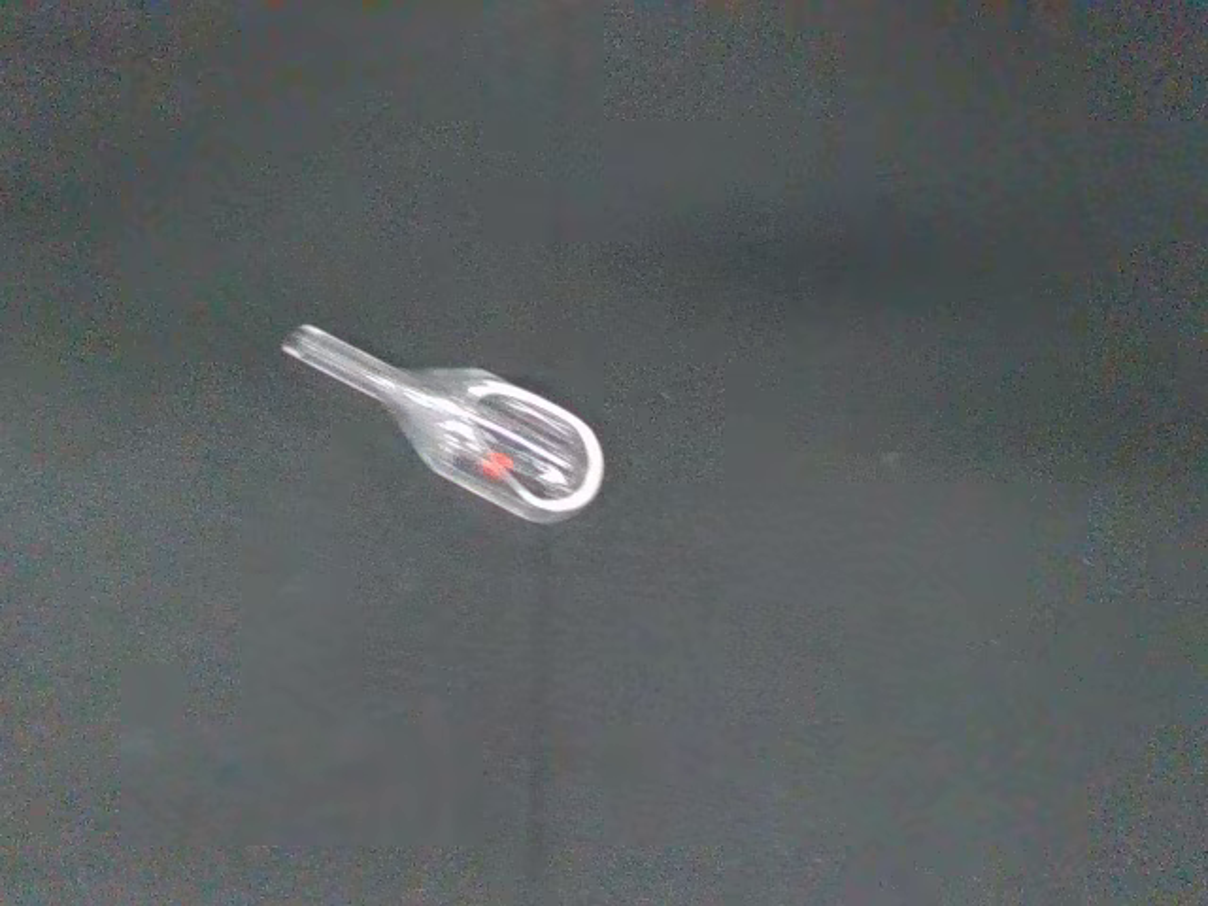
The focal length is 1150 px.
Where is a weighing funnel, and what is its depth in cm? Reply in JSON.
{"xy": [482, 435], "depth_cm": 37.6}
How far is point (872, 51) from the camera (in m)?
0.486
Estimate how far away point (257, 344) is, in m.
0.381
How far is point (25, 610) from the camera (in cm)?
33.0
